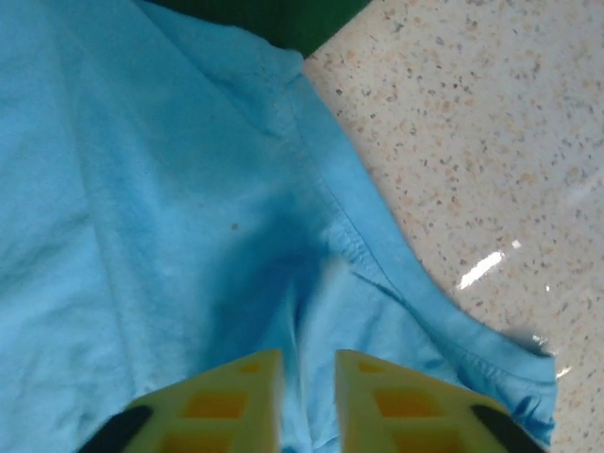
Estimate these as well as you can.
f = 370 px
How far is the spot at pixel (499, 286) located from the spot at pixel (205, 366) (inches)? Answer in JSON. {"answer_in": 5.8}
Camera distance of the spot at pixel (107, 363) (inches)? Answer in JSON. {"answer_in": 7.1}
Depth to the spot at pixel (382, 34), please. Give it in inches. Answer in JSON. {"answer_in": 5.7}
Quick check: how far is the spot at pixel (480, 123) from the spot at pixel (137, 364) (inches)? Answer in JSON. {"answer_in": 7.5}
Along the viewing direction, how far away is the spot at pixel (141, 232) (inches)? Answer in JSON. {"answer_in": 6.3}
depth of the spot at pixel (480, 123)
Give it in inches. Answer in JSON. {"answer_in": 6.1}
